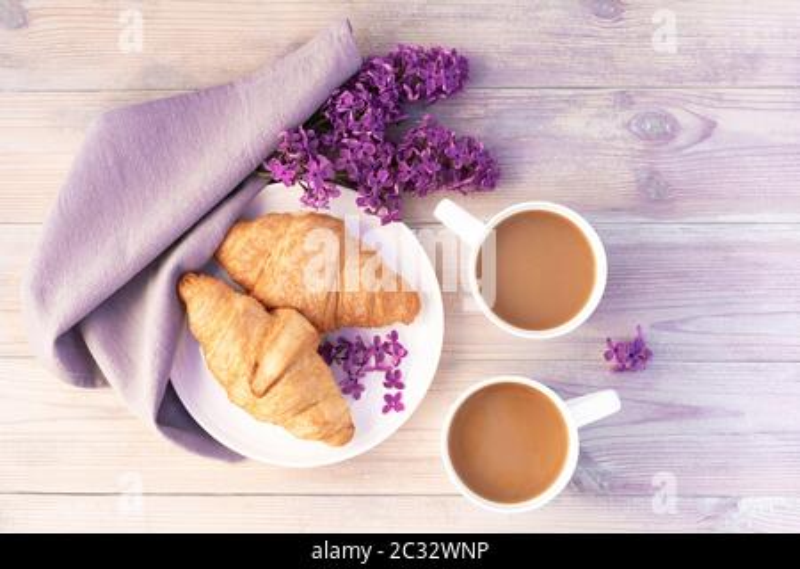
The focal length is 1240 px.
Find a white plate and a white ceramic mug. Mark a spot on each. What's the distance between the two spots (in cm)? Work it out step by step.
White plate: at (372, 399), depth: about 82.7 cm
White ceramic mug: at (571, 418), depth: about 78.9 cm
Offset in the image plane: about 12.7 cm
Depth offset = 82.7 - 78.9 = 3.8 cm
Total distance = sqrt(offset in the image plane^2 + depth offset^2) = sqrt(12.7^2 + 3.8^2) = 13.3 cm
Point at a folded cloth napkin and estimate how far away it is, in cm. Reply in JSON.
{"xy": [159, 224], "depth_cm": 81.7}
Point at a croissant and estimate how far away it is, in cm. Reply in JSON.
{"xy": [315, 271], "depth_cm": 80.4}
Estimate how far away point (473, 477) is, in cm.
80.2
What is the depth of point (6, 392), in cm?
86.8
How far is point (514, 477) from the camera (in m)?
0.80
